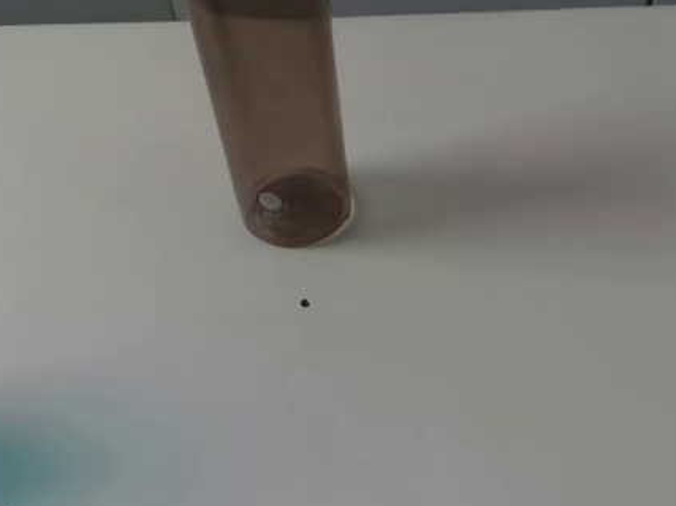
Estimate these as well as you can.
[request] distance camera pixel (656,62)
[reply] about 24.2 inches
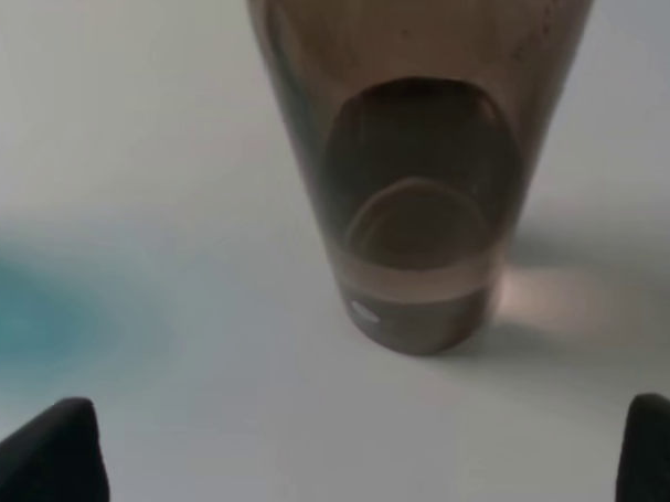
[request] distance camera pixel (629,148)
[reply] about 11.8 inches
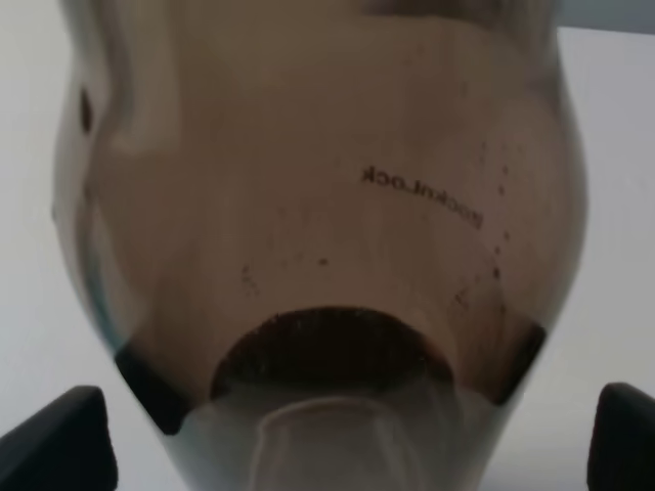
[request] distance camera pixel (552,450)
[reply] about 9.3 inches
